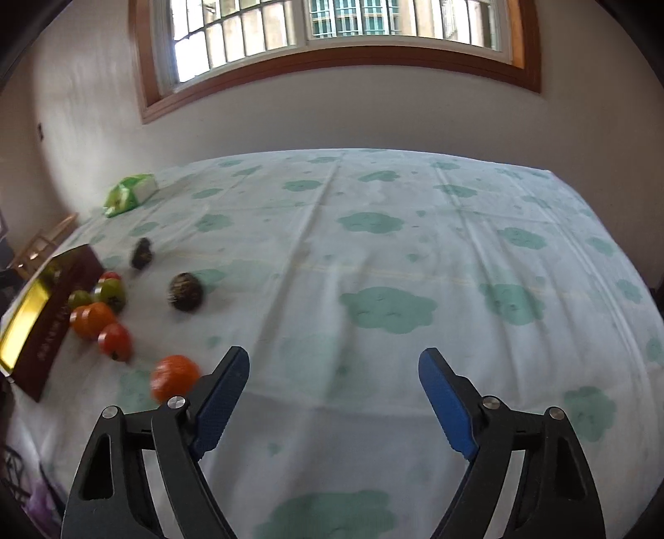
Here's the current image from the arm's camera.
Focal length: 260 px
**Please tell me the depth of pixel (157, 141) as seen from the camera. Use centimeters. Tell me briefly.**
83.3 cm from the camera.

**Please tell me the depth of the orange at (174, 377) as seen from the camera. Use centimeters. Tell me briefly.**
12.2 cm from the camera.

**Please tell me the depth of the cloud-print tablecloth at (394, 257) as seen from the camera. Use centimeters. Tell me briefly.**
23.0 cm from the camera.

**Please tell me the depth of pixel (478, 416) as seen from the camera. Use centimeters. Tell me briefly.**
6.4 cm from the camera.

**Please tell me the depth of pixel (169, 91) as seen from the camera. Use centimeters. Tell me briefly.**
73.9 cm from the camera.

**Please tell me the depth of pixel (476, 241) as seen from the camera. Use centimeters. Tell me briefly.**
24.2 cm from the camera.

**What's the as-the-crow-flies distance from the orange at (174, 377) to the cloud-print tablecloth at (394, 257) in centimeters? Tell me briefly.**
20.1 cm

**What is the distance between the camera and pixel (307, 420) in centimeters? Tell me briefly.**
Pixel (307, 420) sits about 13.0 cm away.

